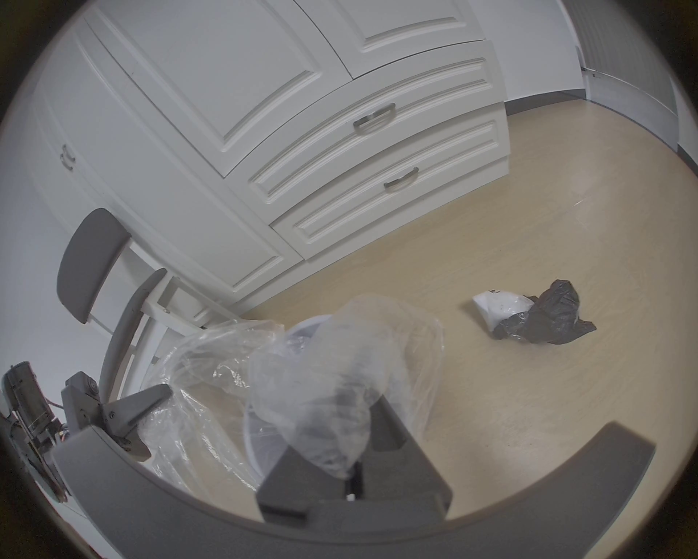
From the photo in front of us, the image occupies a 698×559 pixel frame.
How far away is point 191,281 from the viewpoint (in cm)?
63.6

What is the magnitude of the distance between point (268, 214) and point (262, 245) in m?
0.13

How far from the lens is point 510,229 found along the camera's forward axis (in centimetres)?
39.7

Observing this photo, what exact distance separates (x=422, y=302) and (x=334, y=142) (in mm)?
434

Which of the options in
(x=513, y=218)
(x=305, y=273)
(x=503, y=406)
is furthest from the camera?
(x=305, y=273)

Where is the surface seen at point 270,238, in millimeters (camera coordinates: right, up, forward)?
(-251, 132, 569)

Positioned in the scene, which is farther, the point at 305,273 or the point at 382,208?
the point at 305,273

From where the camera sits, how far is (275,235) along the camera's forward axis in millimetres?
563

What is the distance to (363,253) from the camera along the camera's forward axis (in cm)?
64.3

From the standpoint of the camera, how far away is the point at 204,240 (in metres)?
0.52

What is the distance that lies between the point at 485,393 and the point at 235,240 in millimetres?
757

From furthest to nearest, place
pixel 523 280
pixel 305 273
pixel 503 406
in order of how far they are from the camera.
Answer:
1. pixel 305 273
2. pixel 523 280
3. pixel 503 406

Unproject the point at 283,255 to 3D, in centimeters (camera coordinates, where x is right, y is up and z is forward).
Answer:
(-22.5, 8.5, 62.6)

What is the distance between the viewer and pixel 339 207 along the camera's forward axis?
0.53 m

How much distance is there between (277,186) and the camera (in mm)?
444

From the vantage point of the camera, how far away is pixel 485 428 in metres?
0.23

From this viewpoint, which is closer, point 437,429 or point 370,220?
point 437,429

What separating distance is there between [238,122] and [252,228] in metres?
0.30

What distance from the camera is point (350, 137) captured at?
1.242 ft

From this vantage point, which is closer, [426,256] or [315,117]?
[315,117]

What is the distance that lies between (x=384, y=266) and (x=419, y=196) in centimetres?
24.1

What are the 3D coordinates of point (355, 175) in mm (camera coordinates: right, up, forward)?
(17, 275, 460)

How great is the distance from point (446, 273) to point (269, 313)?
661mm
